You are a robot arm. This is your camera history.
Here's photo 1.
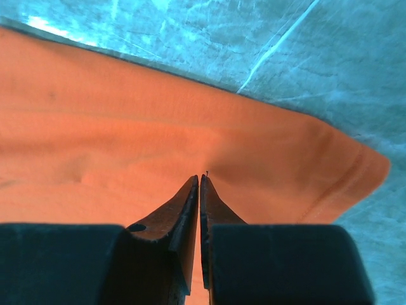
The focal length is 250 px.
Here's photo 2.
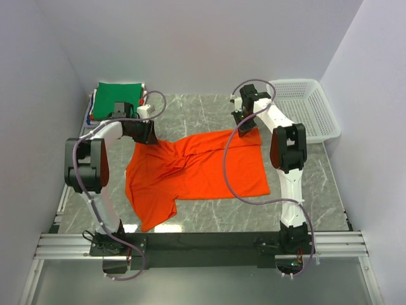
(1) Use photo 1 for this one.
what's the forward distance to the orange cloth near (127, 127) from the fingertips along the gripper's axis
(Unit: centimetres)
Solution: Roughly 2.7 centimeters ahead of the tips.
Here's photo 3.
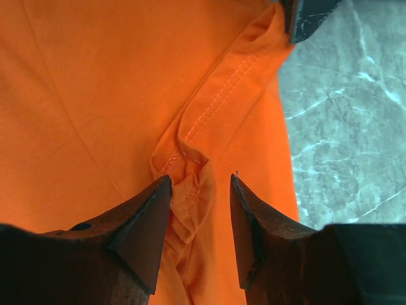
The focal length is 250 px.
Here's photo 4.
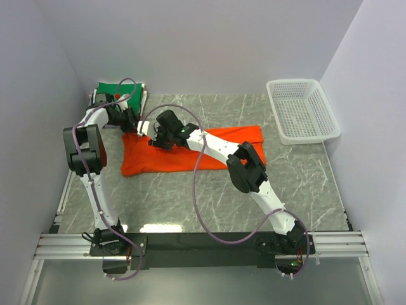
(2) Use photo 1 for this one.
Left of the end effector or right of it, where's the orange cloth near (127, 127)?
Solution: Left, as far as I can tell.
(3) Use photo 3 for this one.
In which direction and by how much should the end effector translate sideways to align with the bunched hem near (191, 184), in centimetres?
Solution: 0.6 centimeters left, more or less.
